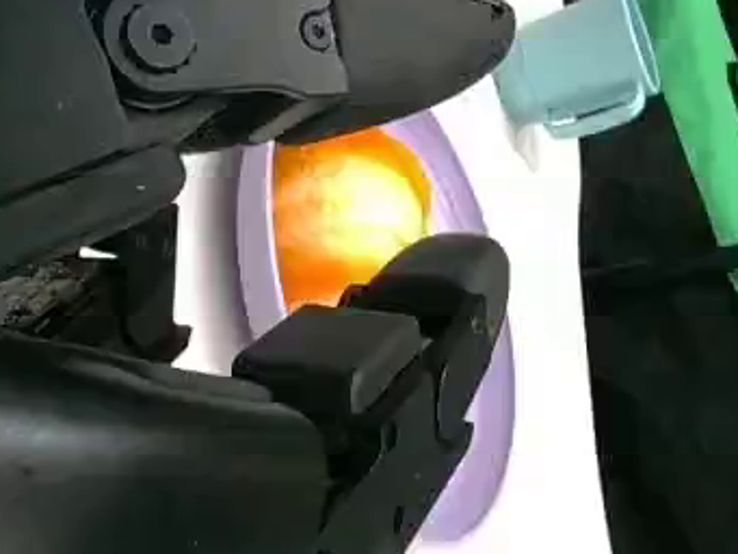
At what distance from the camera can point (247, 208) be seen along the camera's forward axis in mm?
289

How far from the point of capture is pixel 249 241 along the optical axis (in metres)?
0.286

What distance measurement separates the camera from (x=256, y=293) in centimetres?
28.1

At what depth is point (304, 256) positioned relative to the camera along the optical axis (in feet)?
0.999

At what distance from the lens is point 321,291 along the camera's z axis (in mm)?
306

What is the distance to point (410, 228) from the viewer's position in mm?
330
